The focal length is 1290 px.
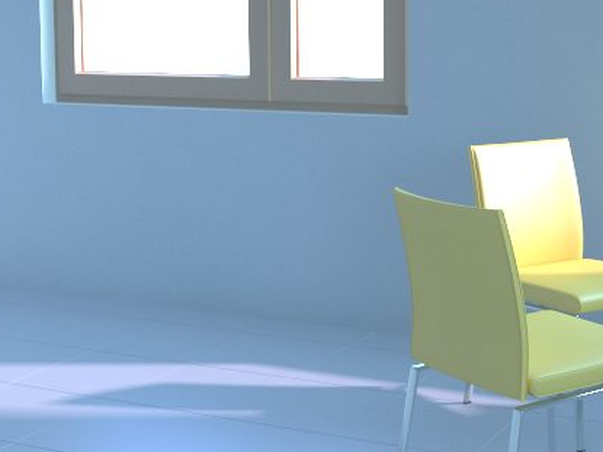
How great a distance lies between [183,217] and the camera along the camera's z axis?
457 centimetres

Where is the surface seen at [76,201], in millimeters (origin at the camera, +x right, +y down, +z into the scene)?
(-827, -94, 4787)

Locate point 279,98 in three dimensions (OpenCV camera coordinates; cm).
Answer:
(-7, -44, 437)

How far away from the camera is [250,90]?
4.42 metres

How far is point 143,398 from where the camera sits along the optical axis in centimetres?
361

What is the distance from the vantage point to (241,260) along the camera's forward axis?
4482mm

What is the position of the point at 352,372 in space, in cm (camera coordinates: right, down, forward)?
(15, 43, 382)

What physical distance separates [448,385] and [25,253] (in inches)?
77.2

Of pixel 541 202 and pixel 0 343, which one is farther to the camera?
pixel 0 343

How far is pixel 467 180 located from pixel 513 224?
2.01ft

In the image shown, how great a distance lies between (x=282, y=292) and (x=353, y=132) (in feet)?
2.04

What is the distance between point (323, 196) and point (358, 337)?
0.48 m

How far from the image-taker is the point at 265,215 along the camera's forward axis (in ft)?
14.5

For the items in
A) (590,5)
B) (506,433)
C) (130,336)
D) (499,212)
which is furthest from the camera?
(130,336)

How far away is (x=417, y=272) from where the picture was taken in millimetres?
2662

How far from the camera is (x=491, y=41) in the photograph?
392 cm

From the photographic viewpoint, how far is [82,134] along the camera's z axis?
4.73m

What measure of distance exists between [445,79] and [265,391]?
1132 millimetres

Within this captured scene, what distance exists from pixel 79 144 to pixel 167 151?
387 mm

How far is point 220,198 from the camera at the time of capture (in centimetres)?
449

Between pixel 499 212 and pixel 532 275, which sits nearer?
pixel 499 212

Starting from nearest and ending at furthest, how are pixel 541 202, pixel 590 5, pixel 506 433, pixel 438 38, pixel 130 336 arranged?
pixel 506 433 < pixel 541 202 < pixel 590 5 < pixel 438 38 < pixel 130 336
